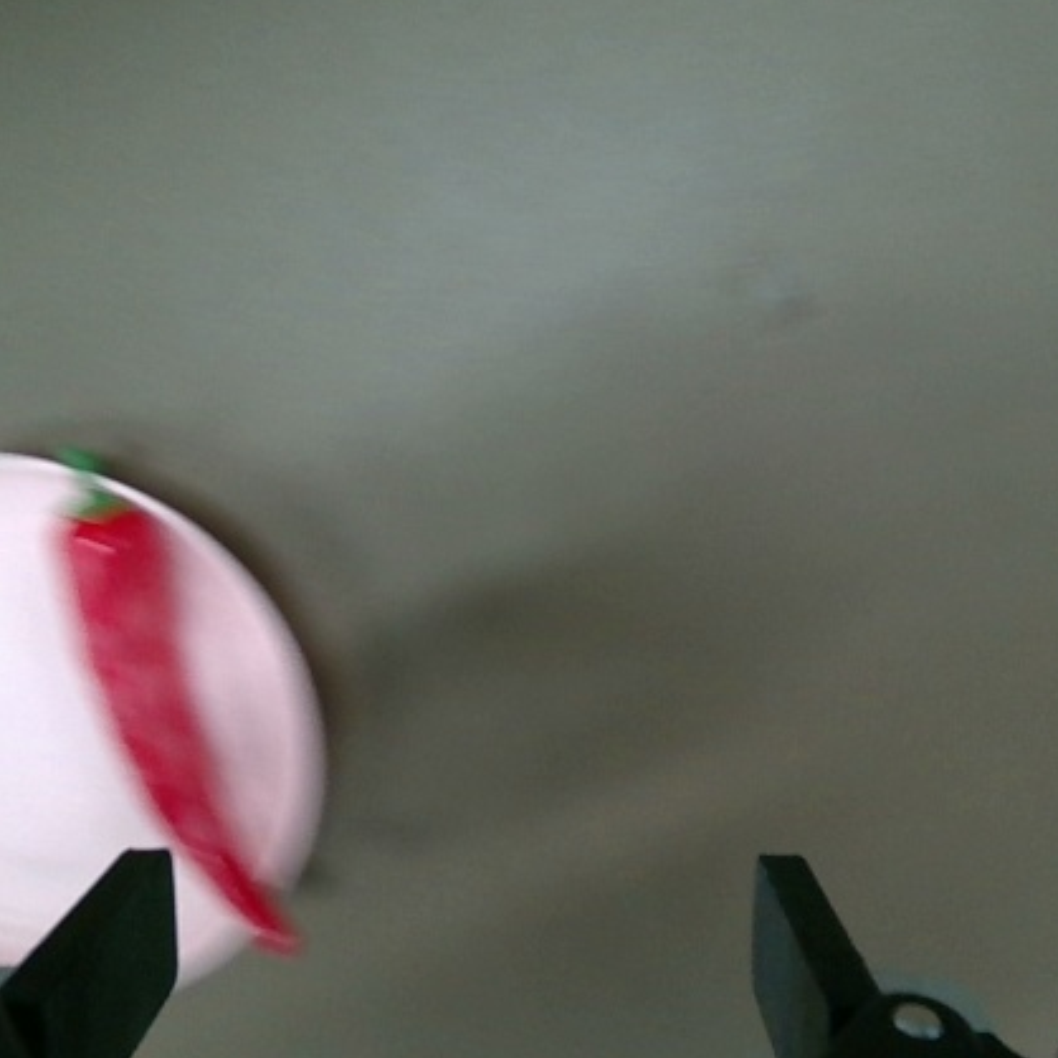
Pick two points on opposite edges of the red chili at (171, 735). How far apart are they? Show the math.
Actual size ≈ 14.5 cm
Opposite edges: (93, 493), (223, 895)
Size in pixels = √((223 - 93)² + (895 - 493)²) = 422 px
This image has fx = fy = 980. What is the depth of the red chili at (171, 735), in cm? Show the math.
Depth = focal length × actual size / size in pixels = 980 × 14.5 / 422 = 33.7 cm
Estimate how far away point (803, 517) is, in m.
0.344
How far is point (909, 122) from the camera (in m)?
0.321
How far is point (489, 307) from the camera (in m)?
0.331
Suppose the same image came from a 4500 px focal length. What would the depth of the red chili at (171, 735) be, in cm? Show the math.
Depth = focal length × actual size / size in pixels = 4500 × 14.5 / 422 = 154.6 cm
